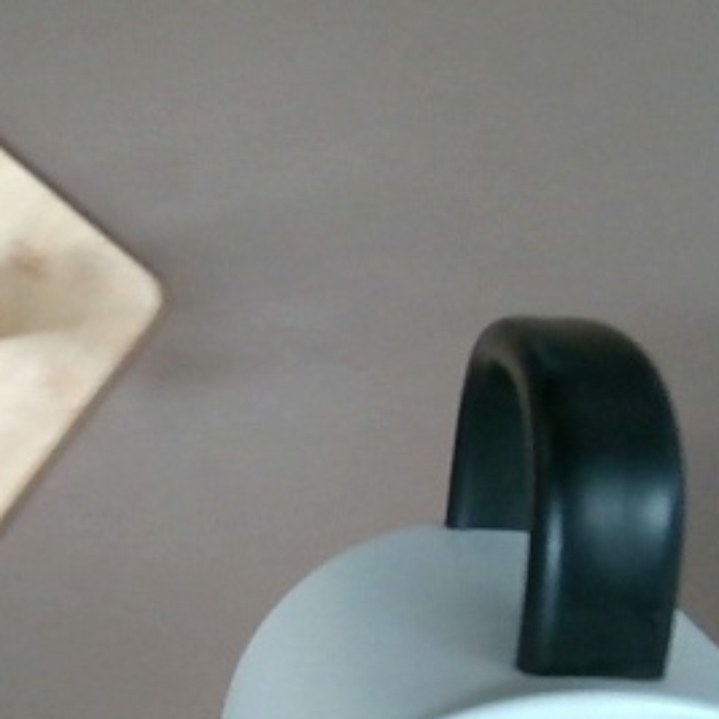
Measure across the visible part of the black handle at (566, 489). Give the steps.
Actual size: about 4.2 cm
Opposite edges: (555, 673), (577, 318)
Size in the image = sqrt((577 - 555)^2 + (673 - 318)^2) = 356 px
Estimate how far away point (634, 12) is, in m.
0.417
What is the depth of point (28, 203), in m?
0.459
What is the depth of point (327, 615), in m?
0.150
